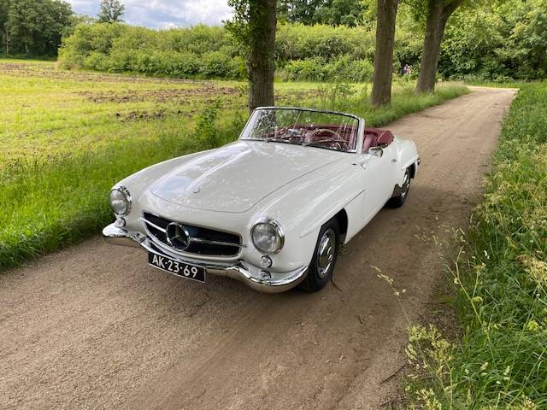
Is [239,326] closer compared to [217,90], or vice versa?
[239,326]

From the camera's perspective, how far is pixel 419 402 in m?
2.27

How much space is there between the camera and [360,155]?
401cm

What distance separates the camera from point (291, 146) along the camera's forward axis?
13.6 ft

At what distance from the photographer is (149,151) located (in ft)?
22.2

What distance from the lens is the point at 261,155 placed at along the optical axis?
12.7ft

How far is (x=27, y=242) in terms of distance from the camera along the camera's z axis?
12.6 feet

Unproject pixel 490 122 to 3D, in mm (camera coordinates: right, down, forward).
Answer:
(7023, -2674, 12992)

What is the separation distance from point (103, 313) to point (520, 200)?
13.3ft

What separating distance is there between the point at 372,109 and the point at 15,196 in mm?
10494

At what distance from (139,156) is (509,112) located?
12.7m

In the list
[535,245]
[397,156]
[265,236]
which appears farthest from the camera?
[397,156]

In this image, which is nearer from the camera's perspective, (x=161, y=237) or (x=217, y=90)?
(x=161, y=237)

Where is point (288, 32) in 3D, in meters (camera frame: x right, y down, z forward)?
(1.50, -17.39, 40.28)

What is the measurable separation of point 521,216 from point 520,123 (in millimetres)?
6639

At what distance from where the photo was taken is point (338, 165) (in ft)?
12.1

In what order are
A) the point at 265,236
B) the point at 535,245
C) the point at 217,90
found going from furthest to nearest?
the point at 217,90
the point at 535,245
the point at 265,236

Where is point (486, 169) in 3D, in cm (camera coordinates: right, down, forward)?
(385, -64, 723)

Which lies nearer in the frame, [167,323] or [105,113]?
[167,323]

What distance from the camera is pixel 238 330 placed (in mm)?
2900

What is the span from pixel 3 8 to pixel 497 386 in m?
83.3

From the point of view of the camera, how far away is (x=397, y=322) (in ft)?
9.89

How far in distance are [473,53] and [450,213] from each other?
39.9 m
